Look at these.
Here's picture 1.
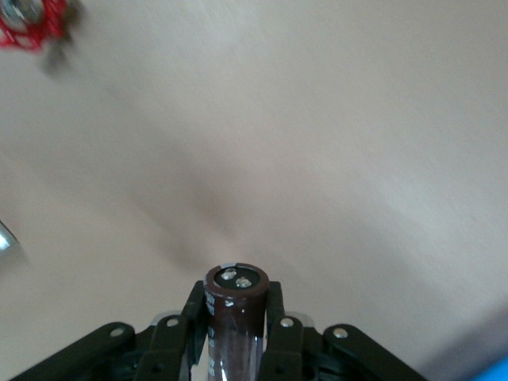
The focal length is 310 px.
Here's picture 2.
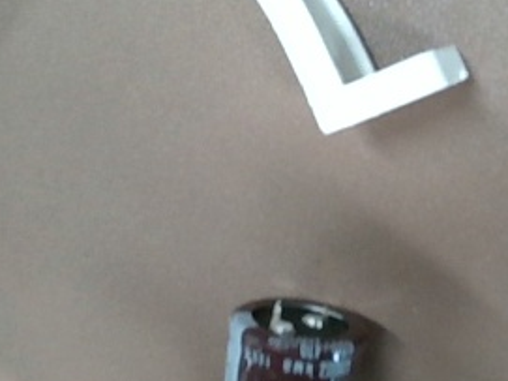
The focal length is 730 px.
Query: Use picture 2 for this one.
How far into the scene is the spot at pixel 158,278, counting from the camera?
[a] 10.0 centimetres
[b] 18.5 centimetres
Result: [b] 18.5 centimetres
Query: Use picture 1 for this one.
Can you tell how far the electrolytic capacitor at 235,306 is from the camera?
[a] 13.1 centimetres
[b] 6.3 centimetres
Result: [a] 13.1 centimetres
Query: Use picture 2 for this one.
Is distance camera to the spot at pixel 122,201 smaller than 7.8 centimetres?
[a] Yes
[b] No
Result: [b] No
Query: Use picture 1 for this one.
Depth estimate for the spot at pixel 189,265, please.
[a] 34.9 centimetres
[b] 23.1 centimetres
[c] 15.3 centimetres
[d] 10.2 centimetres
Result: [b] 23.1 centimetres
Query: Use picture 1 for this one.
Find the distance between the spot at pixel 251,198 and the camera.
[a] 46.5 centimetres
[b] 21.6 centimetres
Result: [b] 21.6 centimetres
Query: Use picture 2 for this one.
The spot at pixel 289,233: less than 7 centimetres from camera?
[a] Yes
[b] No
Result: [b] No
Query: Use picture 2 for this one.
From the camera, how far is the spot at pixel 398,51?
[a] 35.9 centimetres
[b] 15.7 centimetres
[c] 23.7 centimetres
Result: [b] 15.7 centimetres
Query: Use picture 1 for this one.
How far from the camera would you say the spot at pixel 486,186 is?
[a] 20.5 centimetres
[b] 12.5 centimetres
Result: [a] 20.5 centimetres
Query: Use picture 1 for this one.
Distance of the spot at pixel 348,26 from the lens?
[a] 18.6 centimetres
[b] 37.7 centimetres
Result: [a] 18.6 centimetres
